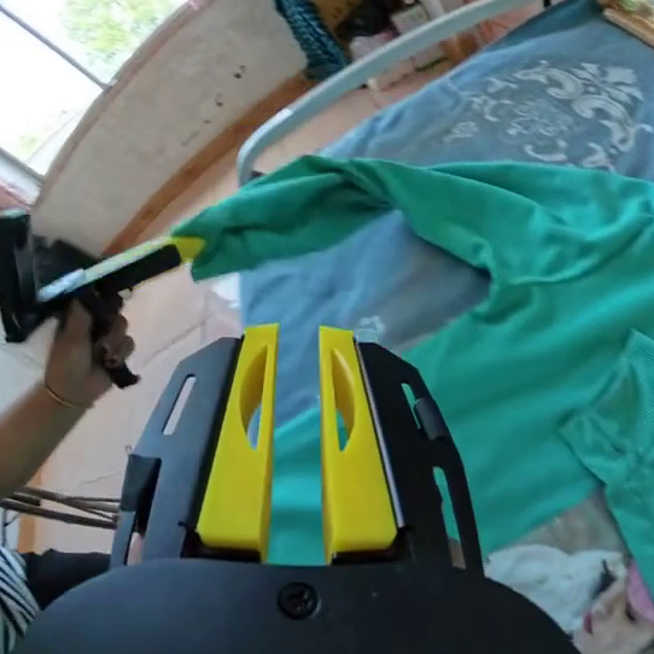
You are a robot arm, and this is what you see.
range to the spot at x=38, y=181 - 250 cm
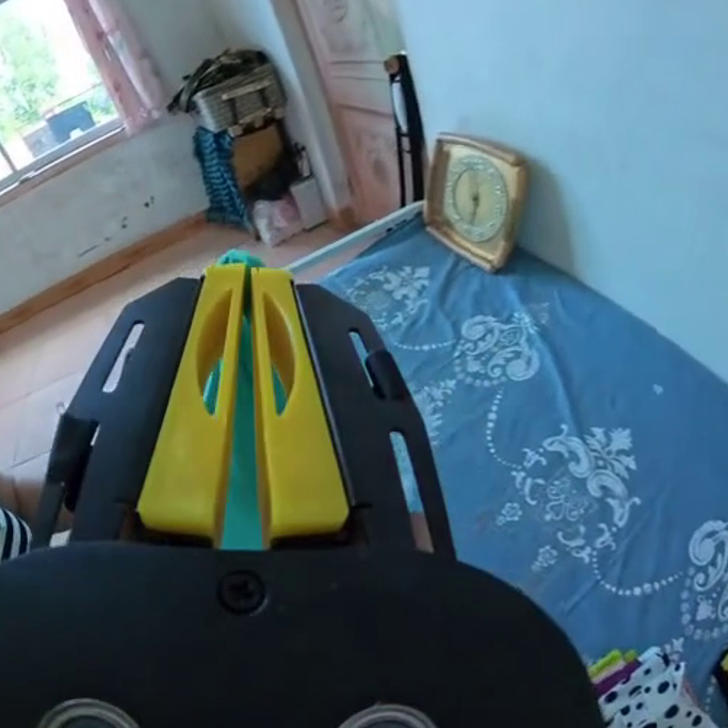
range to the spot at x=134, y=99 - 227 cm
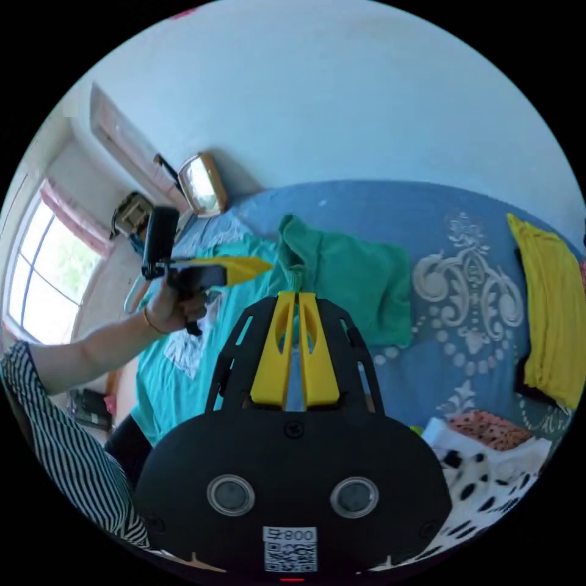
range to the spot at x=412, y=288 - 27 cm
